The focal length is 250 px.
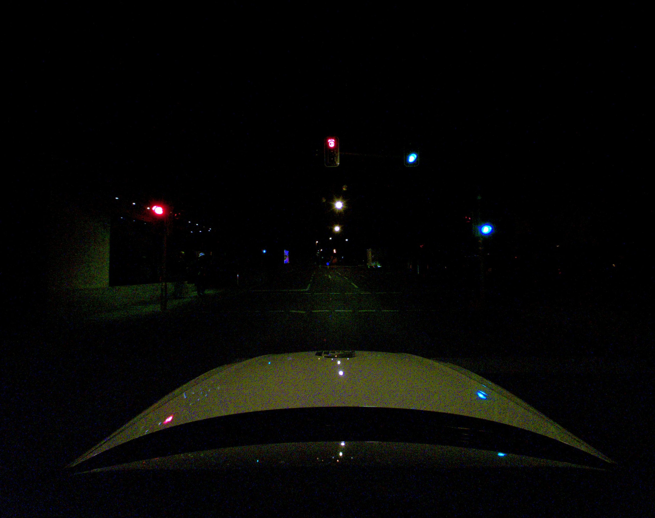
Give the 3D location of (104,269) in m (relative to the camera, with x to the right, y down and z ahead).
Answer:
(-6.69, 0.34, 7.21)

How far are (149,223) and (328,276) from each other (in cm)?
1499

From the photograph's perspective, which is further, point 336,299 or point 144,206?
point 336,299

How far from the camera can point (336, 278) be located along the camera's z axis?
20.8 metres

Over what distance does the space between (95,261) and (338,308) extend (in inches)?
279

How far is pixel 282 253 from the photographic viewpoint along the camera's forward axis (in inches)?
2545

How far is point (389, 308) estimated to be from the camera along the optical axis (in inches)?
299

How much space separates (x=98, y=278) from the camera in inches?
276

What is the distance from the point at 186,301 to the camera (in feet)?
29.4

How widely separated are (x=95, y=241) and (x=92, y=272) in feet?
2.82

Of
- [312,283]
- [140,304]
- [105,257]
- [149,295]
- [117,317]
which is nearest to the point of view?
[117,317]

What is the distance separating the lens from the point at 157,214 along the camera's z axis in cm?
846

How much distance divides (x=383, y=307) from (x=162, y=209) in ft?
24.2

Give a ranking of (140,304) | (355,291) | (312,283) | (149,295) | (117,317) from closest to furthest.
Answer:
(117,317) < (140,304) < (149,295) < (355,291) < (312,283)

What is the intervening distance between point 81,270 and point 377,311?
8160mm

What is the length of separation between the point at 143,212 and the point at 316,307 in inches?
263

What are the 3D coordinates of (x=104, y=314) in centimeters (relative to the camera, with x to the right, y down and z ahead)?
(-622, 154, 671)

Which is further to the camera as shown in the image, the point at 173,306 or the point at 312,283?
the point at 312,283

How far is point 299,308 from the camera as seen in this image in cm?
781

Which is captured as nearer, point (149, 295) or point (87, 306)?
point (87, 306)

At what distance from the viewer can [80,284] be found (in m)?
6.52

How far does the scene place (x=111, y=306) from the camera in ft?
24.2

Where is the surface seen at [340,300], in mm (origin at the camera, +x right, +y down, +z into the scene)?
(304, 1600, 9197)
